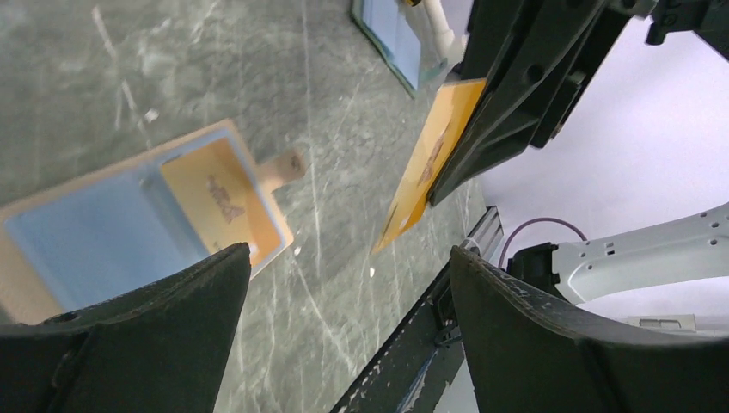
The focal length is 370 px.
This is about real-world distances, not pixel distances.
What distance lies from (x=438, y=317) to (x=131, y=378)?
0.45m

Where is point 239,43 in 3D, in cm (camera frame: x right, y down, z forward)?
(-9.6, -12.8, 28.6)

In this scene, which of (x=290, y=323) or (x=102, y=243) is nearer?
(x=102, y=243)

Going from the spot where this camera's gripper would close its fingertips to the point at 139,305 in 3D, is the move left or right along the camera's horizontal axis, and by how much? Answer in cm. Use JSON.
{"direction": "left", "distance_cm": 4.5}

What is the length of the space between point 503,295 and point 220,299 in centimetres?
8.4

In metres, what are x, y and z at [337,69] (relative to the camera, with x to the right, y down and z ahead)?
(-0.027, -0.146, 0.389)

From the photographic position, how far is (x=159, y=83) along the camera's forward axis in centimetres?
22.8

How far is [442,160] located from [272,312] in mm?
170

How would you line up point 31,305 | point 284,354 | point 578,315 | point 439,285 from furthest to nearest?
point 439,285 → point 284,354 → point 31,305 → point 578,315

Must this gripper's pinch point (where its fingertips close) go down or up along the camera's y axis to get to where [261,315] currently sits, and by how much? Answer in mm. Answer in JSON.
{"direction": "down", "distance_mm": 59}

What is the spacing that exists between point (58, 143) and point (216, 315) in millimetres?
143

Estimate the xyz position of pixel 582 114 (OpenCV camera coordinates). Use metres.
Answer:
(0.385, -0.166, 0.646)

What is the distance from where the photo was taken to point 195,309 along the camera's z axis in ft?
0.32

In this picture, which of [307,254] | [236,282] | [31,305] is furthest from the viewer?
[307,254]

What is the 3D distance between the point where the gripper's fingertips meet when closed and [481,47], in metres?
0.12

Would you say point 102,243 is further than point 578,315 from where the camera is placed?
Yes

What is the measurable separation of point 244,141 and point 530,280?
37.9cm

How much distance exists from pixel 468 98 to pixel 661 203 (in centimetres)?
65.3

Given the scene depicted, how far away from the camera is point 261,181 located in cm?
26.7

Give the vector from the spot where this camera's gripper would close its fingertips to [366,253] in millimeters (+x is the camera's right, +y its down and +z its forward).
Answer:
(9, 28, 233)

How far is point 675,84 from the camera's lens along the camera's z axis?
569 mm

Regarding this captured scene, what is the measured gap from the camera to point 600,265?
410 millimetres

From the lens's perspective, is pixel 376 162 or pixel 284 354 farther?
pixel 376 162

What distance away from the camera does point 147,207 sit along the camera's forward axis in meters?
0.21

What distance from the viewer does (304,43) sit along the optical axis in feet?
1.15

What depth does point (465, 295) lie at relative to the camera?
0.12m

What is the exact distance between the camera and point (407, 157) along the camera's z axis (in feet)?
1.60
